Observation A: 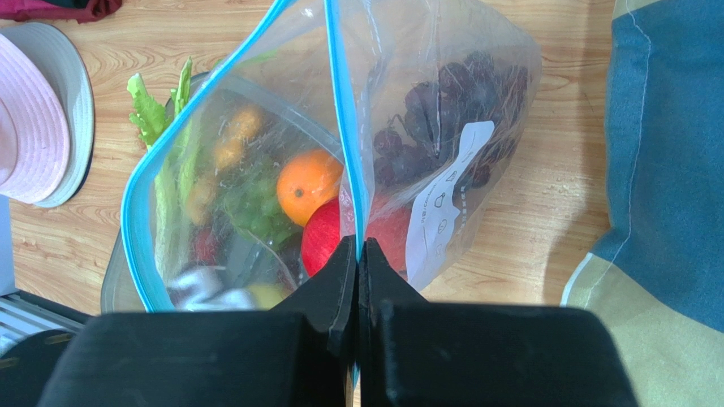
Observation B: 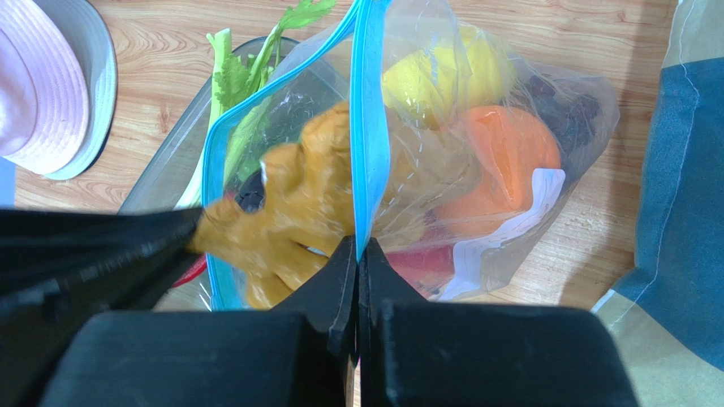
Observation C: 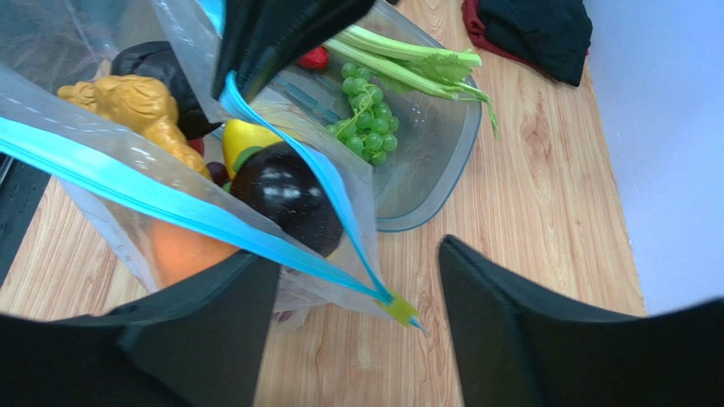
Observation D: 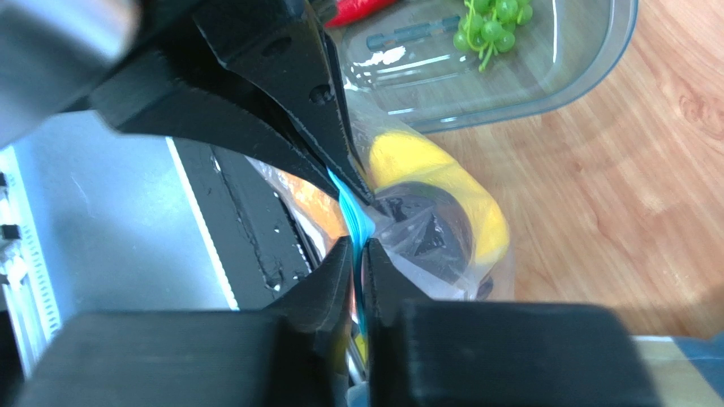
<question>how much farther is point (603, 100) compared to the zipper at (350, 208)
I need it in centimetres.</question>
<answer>18.0 cm.</answer>
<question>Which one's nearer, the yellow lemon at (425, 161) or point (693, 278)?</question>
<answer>The yellow lemon at (425, 161).</answer>
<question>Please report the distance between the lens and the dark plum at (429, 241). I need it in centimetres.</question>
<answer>18.6 cm.</answer>
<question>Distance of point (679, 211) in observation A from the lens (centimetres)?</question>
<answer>18.4 cm.</answer>
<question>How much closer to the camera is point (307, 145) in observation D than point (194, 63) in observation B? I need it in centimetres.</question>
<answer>31.2 cm.</answer>
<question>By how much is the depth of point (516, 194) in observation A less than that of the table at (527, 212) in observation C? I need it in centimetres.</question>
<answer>16.7 cm.</answer>
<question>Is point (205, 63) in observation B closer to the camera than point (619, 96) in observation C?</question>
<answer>Yes.</answer>
